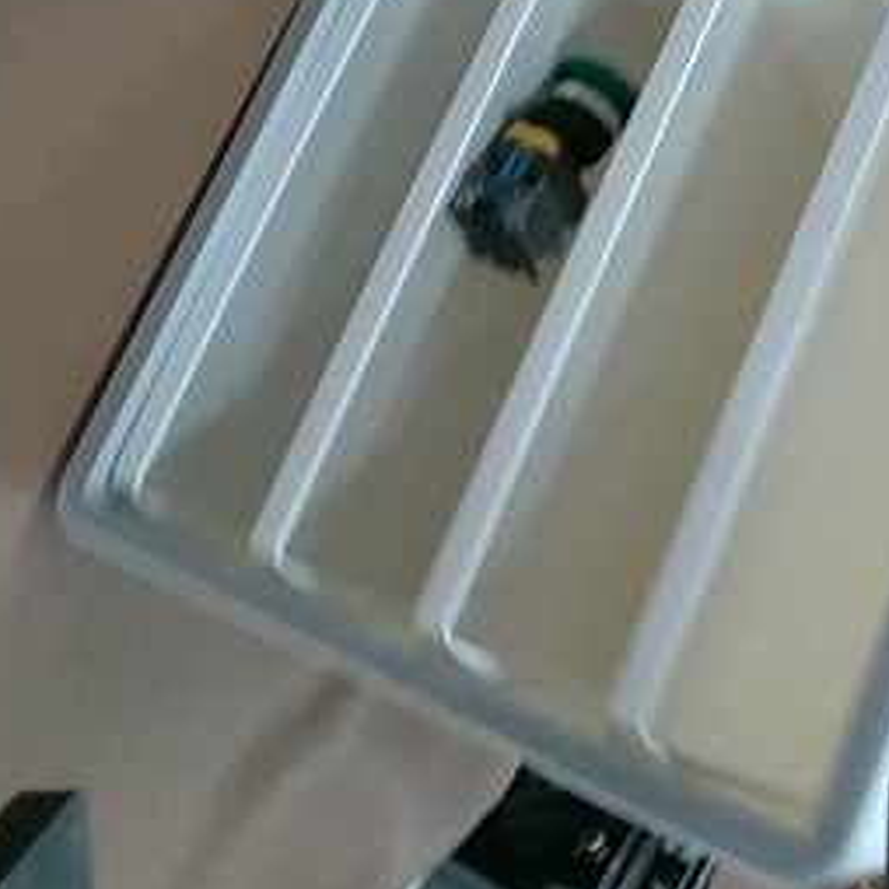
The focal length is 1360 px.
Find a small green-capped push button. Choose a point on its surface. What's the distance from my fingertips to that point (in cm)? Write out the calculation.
Where the fingertips would meet: pixel (496, 815), depth ≈ 16.4 cm
Small green-capped push button: pixel (544, 166), depth ≈ 46.4 cm
Forward = object depth − fingertip depth = 46.4 − 16.4 = 30.0 cm
Right of the fingertips ≈ -0.2 cm
Down from the fingertips ≈ -10.9 cm
Straight-line distance = √(forward² + right² + down²) = √(30.0² + (-0.2)² + (-10.9)²) = 31.9 cm
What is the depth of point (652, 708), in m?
0.37
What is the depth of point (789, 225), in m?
0.43
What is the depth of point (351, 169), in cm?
50.7
